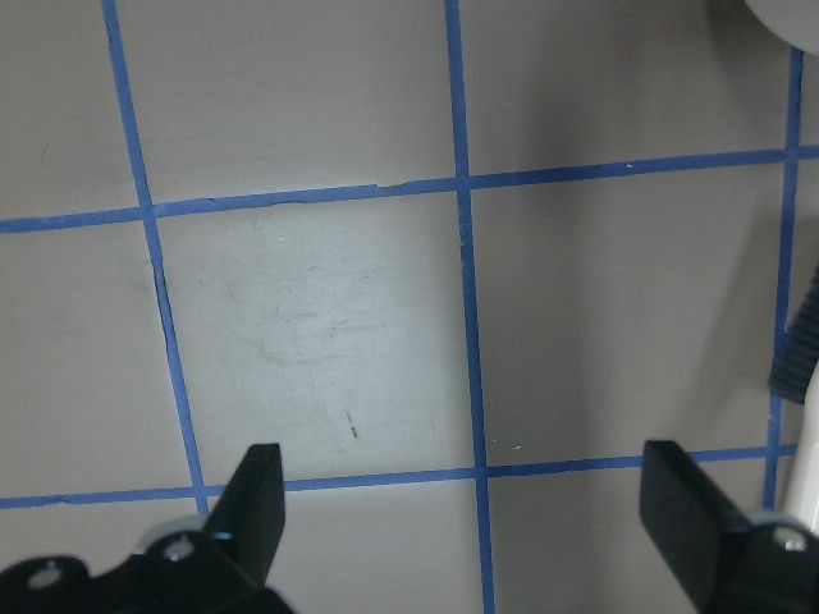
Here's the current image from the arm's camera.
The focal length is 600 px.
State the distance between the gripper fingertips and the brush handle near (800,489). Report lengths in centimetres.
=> About 40.4 centimetres.
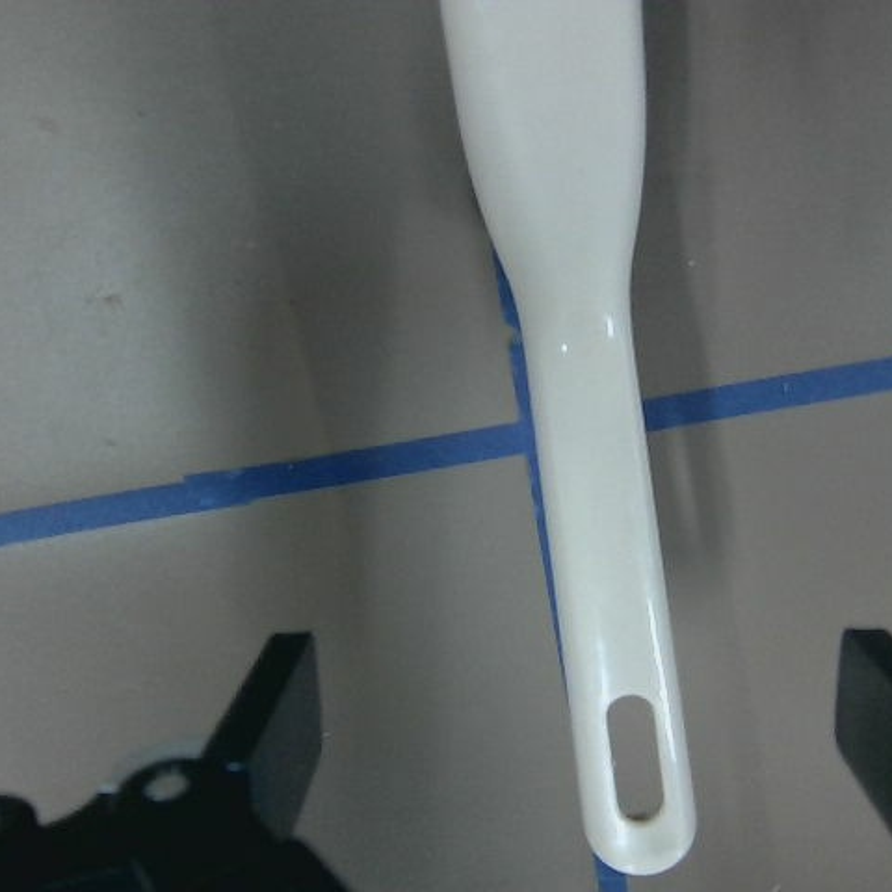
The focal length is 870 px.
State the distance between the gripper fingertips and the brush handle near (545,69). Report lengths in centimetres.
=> About 11.2 centimetres.
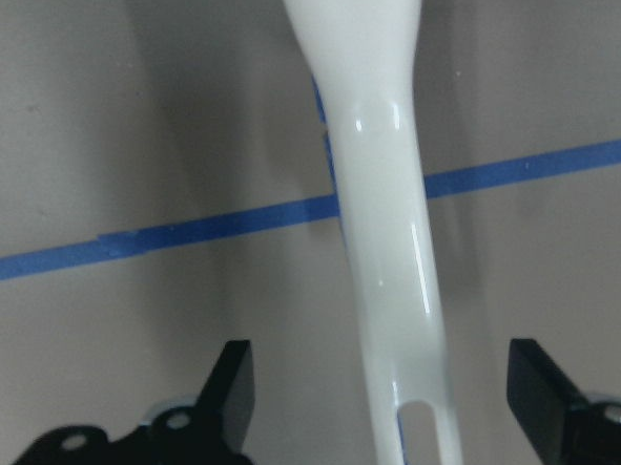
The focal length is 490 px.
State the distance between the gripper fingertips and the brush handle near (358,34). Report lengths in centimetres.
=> About 9.8 centimetres.
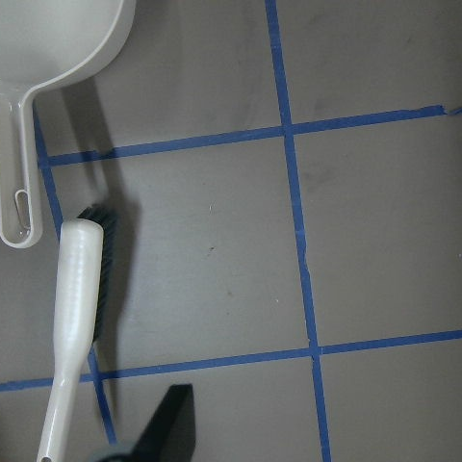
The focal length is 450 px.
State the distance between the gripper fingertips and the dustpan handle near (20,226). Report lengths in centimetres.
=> About 32.6 centimetres.
